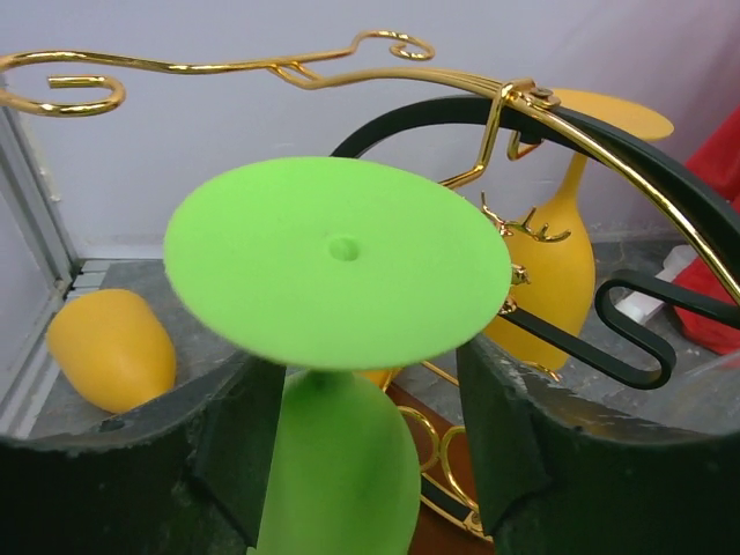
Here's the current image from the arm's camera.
Question: how far is it the surface at (74, 132) to the surface at (231, 263)
Measure in cm. Roughly is fine.
Answer: About 50 centimetres apart.

Question: Is the surface at (429, 443) located more distant from the camera compared to the surface at (443, 35)?
Answer: no

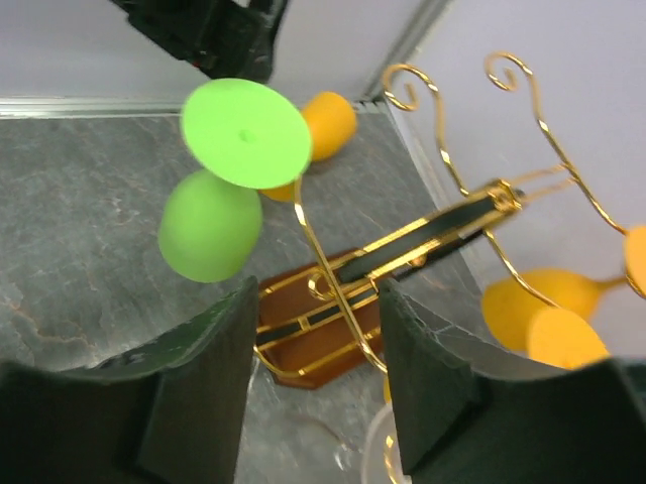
Question: how far is it the surface at (563, 331) to the surface at (157, 135)
Measure in cm. Roughly is fine.
Answer: About 50 centimetres apart.

Question: Is the surface at (563, 331) located more distant from the camera compared to the surface at (427, 14)?
Answer: no

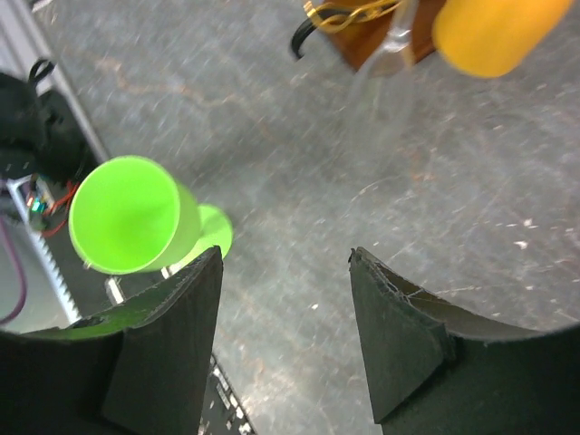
Question: how far is it the surface at (377, 410) to the surface at (95, 58)
Measure in cm. Roughly is fine.
Answer: About 53 centimetres apart.

Question: Is the surface at (377, 410) located more distant from the camera compared to the surface at (303, 139)?
Answer: no

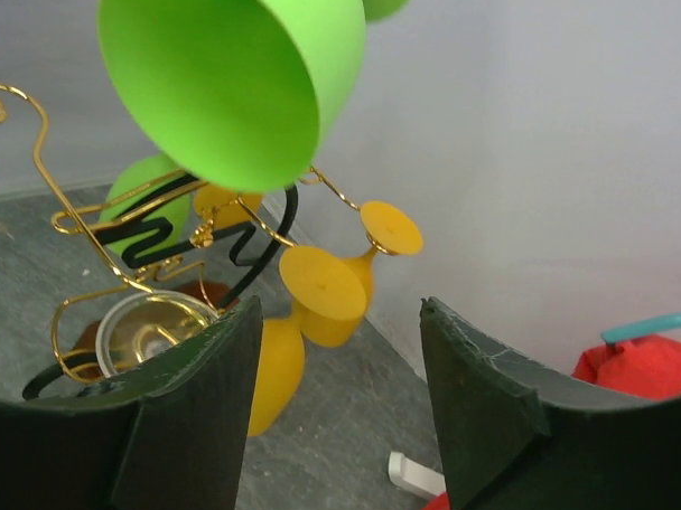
Question: how far is it the surface at (95, 163) to the surface at (391, 312)
Measure in cm. Roughly is fine.
Answer: About 55 centimetres apart.

Question: Is the surface at (451, 425) located more distant from the camera compared to the surface at (111, 364)?
Answer: no

